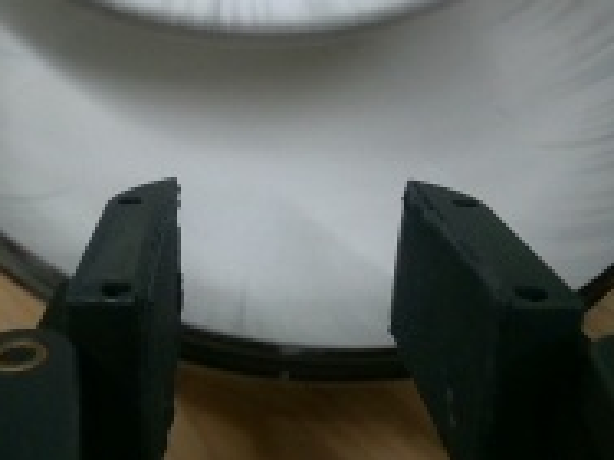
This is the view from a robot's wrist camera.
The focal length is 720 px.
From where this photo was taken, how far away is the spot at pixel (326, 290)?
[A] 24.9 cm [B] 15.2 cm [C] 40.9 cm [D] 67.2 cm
B
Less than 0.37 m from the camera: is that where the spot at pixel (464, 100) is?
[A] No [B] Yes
B
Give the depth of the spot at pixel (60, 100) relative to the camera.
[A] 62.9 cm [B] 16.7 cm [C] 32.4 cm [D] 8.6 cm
B
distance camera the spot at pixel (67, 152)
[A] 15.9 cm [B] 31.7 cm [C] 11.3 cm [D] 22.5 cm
A
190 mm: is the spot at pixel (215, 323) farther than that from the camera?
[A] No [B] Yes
A
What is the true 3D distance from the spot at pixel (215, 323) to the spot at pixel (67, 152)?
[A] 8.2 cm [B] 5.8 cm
B
